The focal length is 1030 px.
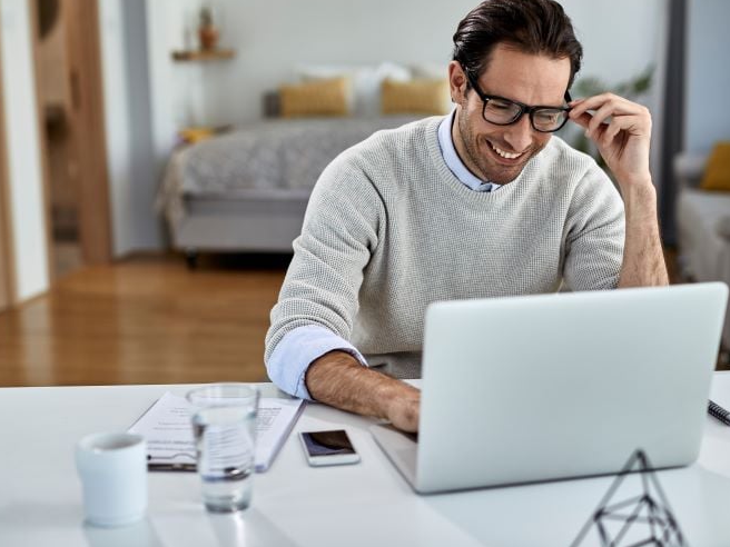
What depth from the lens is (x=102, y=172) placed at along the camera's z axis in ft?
18.4

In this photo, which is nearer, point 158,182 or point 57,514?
point 57,514

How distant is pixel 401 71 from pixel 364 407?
18.6ft

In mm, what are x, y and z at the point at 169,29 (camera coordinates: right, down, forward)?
(-1183, -1480, 6227)

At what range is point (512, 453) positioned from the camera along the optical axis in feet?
3.34

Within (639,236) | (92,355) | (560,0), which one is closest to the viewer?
(639,236)

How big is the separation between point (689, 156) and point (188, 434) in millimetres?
4715

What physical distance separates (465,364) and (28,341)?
3389mm

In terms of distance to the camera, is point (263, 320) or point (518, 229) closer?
point (518, 229)

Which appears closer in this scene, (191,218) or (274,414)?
(274,414)

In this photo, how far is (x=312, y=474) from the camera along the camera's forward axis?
1.10 meters

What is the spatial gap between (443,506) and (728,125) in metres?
5.07

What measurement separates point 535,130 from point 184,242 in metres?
4.15

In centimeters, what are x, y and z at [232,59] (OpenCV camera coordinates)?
(-93, -150, 717)

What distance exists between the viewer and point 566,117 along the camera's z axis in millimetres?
1524

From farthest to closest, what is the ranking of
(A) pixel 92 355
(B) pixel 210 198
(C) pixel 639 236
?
(B) pixel 210 198 → (A) pixel 92 355 → (C) pixel 639 236

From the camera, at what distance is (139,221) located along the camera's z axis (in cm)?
605

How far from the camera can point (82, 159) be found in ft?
18.1

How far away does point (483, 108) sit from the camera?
1532 mm

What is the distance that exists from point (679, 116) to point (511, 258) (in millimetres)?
4793

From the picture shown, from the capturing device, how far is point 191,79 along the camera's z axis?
6841 mm

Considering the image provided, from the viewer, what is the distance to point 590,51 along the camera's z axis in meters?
6.76

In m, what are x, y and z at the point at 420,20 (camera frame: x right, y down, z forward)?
(0.38, -1.73, 7.00)
